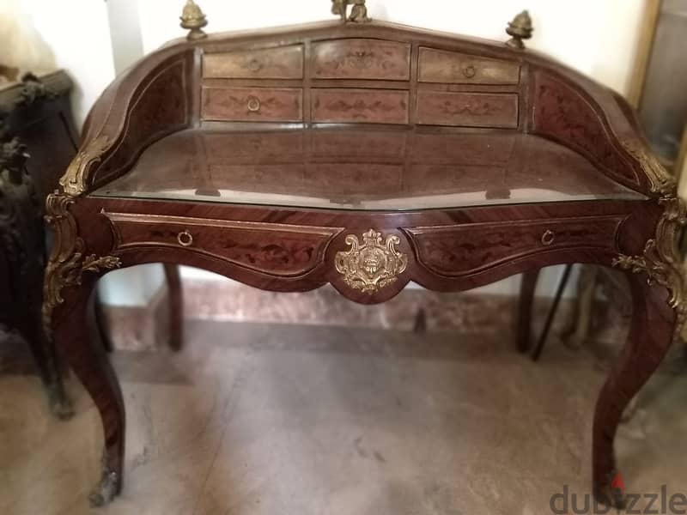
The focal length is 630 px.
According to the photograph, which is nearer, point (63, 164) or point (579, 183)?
point (579, 183)

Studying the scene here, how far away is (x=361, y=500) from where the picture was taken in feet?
4.31

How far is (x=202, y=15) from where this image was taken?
134cm

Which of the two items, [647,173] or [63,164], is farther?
[63,164]

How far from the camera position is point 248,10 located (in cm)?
149

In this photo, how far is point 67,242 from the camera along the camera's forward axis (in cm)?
104

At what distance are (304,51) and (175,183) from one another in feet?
1.53

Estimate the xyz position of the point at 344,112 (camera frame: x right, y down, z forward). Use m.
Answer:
(0.00, -0.31, 1.35)

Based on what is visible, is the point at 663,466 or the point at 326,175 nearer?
the point at 326,175

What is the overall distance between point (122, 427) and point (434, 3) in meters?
1.16

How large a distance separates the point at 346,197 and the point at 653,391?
3.67 ft

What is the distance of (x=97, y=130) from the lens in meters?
1.10

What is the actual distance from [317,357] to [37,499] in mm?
749

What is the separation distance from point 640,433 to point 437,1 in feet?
3.72

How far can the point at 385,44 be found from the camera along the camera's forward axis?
4.37ft

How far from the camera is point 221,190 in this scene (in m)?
1.03

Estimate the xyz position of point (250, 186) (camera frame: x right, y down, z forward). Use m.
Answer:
(-0.16, -0.12, 1.05)

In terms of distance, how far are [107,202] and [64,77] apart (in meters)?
0.59

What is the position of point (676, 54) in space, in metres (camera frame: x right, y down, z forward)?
(0.79, -0.48, 1.48)

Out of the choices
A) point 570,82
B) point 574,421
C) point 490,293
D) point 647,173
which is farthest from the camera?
point 490,293

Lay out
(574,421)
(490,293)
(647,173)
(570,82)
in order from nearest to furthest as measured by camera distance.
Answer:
(647,173), (570,82), (574,421), (490,293)

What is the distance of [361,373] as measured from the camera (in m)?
1.69

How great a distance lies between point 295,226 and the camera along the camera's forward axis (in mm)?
1017
